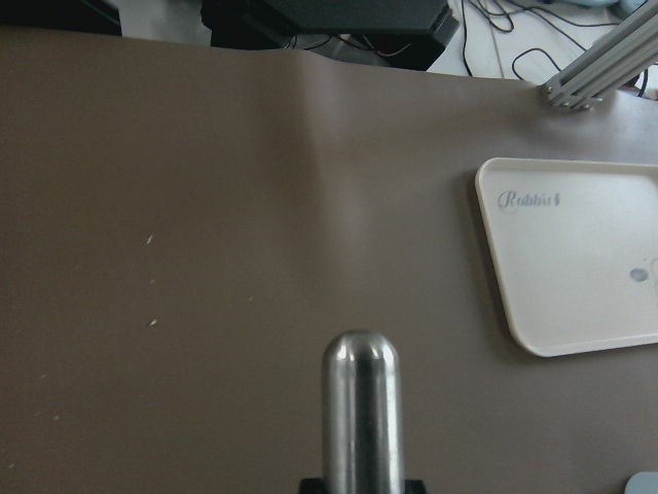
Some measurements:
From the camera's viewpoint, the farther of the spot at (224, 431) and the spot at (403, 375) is the spot at (403, 375).
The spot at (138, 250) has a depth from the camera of 37.1cm.
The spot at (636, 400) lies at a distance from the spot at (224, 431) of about 40.2cm.
